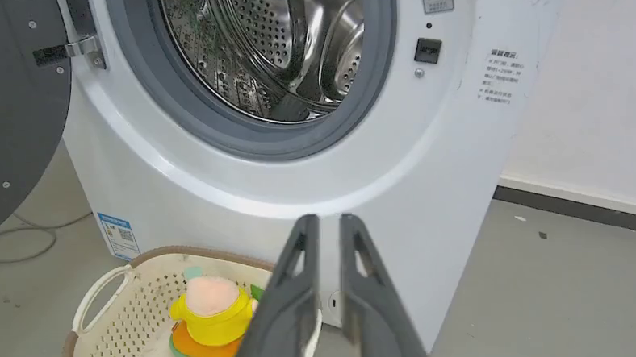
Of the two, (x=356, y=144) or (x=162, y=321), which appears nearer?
(x=356, y=144)

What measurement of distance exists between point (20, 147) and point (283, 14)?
0.536 meters

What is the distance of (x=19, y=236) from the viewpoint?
843 mm

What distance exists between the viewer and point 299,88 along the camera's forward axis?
0.877 m

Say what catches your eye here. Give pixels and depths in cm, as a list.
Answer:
- door [24, 103]: 45.6 cm

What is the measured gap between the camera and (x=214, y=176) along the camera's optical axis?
0.565m

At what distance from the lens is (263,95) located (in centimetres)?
85.9

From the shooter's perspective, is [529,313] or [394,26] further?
[529,313]

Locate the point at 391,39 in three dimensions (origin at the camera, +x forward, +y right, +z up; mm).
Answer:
(391, 72, 134)

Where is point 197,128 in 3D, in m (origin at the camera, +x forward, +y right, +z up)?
(0.531, -0.159, 0.066)

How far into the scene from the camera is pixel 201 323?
0.542 metres

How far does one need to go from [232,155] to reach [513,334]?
1.877 feet

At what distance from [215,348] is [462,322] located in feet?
1.415

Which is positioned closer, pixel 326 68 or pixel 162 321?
pixel 162 321

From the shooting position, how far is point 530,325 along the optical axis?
69.0 centimetres

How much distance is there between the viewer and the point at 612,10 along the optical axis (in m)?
0.715

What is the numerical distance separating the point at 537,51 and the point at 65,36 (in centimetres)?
50.7

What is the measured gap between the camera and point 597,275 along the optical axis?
79.8cm
